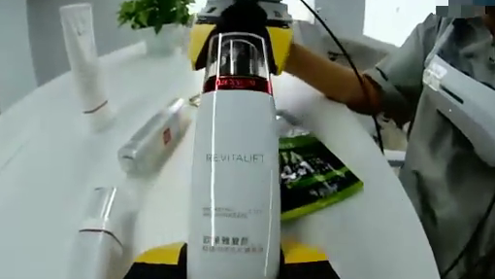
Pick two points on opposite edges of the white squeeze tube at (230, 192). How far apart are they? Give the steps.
Physical size ≈ 3.8 cm
Edge pixels: (192, 192), (279, 194)
Apparent size = √((279 - 192)² + (194 - 192)²) = 87 px
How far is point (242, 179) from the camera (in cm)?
8.4
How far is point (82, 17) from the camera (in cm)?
18.2
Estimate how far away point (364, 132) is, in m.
0.250
